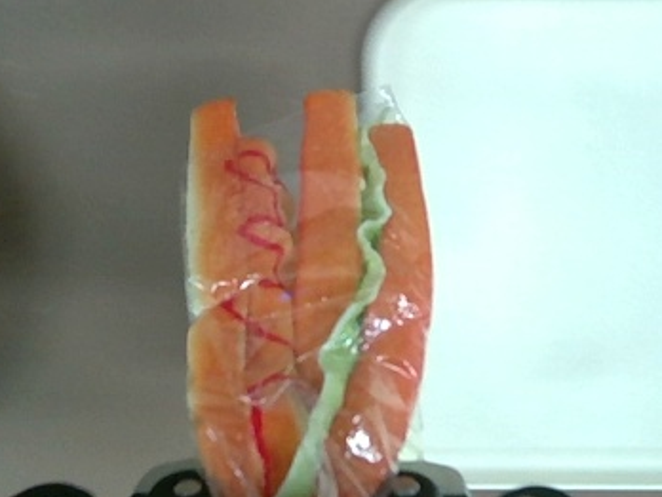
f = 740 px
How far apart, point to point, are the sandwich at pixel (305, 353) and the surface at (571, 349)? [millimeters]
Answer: 287 mm.
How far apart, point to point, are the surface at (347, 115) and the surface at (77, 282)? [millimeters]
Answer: 276 mm.
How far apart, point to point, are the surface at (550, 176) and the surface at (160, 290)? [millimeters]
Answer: 200 mm.
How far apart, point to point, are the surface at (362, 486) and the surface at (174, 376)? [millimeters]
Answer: 305 mm.
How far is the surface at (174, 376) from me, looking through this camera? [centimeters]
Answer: 40.2 cm.
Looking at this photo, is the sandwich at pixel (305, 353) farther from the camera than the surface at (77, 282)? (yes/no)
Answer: No.
